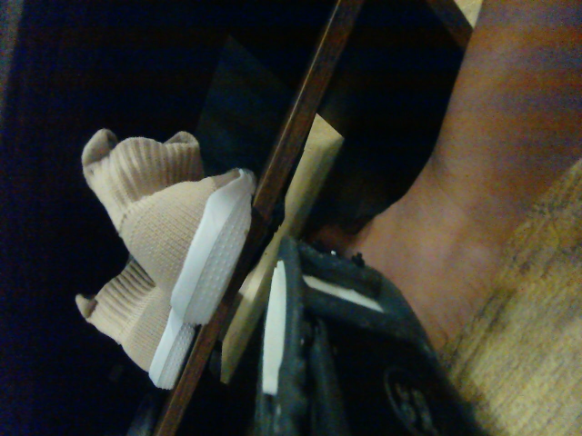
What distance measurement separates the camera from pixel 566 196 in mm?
128

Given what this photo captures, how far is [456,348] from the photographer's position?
0.14m
